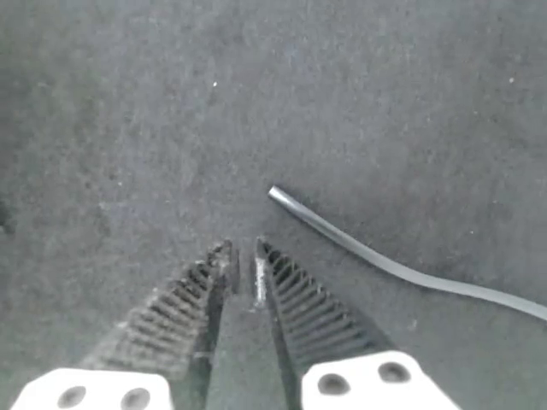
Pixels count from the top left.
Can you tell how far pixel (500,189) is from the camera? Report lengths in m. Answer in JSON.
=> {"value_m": 0.148}
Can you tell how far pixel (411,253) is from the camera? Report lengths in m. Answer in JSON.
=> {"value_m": 0.148}
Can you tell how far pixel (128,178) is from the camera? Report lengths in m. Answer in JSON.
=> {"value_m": 0.133}
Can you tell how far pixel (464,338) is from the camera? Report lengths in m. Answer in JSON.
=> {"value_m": 0.156}
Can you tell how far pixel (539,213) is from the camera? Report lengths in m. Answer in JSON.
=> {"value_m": 0.151}
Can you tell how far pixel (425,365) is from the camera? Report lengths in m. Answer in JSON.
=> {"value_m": 0.156}
